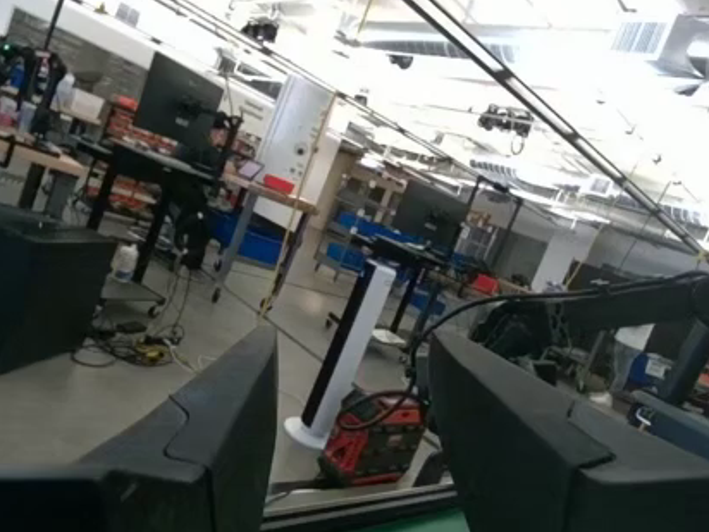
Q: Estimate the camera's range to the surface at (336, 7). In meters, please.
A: 4.417 m.
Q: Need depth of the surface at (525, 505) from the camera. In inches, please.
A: Close to 2.9 in.
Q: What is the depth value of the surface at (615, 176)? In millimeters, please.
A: Somewhere near 4558 mm.
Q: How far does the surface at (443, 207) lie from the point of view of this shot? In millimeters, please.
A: Roughly 3607 mm.
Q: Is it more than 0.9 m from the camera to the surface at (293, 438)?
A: yes
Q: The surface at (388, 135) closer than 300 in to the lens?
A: yes
